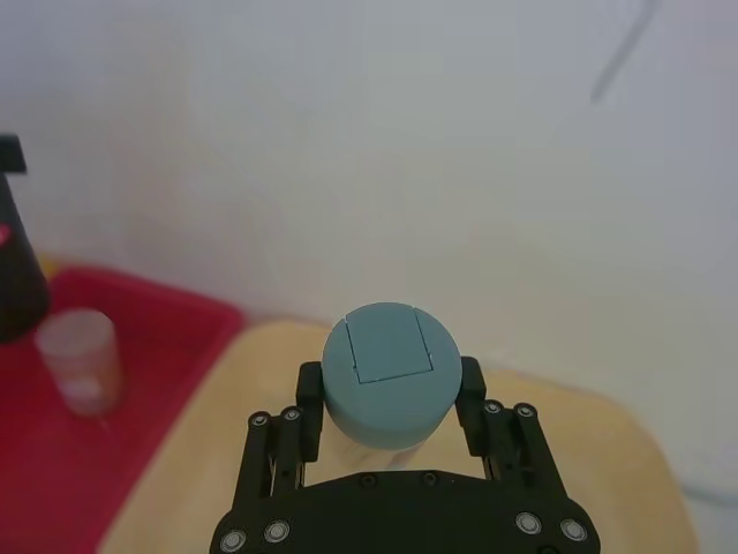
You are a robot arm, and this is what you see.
> Which is closer to where the photo was taken from, the point at 579,320 or the grey-blue cap at 388,369?
The grey-blue cap at 388,369.
> Which is closer to where the photo was taken from, the point at 664,209 or the point at 363,241?
The point at 664,209.
> Which is closer to where the photo was taken from, the point at 437,270 or the point at 644,274?
The point at 644,274.
> Please report the distance between the lens and the point at 358,126.
Around 30.5 centimetres.
> What depth does the camera see the point at 121,57 at?
Around 31.5 centimetres.
> Work out how far the point at 579,320 is from the grey-blue cap at 388,369.
Around 23.9 centimetres.
